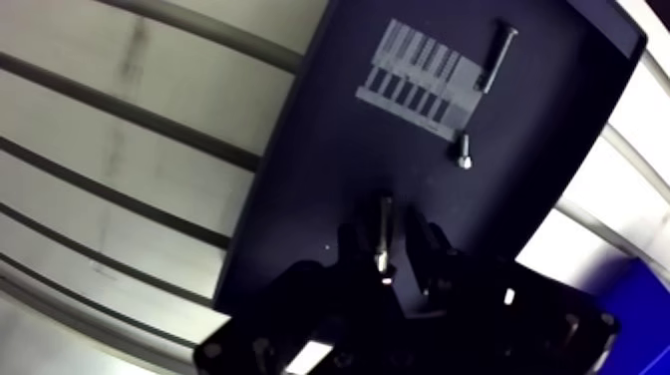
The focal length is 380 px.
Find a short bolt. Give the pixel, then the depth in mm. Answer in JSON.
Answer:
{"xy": [465, 151], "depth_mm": 158}

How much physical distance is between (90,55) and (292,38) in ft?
0.312

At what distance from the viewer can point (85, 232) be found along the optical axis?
0.636 ft

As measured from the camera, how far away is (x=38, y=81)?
15.2cm

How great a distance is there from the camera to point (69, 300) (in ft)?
0.738

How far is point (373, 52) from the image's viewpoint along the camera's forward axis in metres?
0.143

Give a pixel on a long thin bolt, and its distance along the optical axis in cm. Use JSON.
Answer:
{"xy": [502, 58], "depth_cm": 13.9}

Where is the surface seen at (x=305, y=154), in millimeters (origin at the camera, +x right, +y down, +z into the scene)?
(-6, -16, 165)

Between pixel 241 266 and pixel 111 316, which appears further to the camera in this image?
pixel 111 316

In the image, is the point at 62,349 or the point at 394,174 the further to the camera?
the point at 62,349

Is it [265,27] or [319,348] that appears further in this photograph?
[319,348]

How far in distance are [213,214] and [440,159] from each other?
4.43 inches

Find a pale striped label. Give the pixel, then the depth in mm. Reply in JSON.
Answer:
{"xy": [424, 79], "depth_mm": 149}

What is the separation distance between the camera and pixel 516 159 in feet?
0.546

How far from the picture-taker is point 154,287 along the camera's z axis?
0.703 ft

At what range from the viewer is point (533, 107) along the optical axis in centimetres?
15.4

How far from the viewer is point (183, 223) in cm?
19.3

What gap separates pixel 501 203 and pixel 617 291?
15.3 cm

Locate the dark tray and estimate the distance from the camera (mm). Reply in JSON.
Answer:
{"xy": [319, 150], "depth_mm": 164}

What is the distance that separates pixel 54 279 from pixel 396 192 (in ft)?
0.761

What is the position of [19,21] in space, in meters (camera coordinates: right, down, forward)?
(-0.150, -0.085, 0.132)
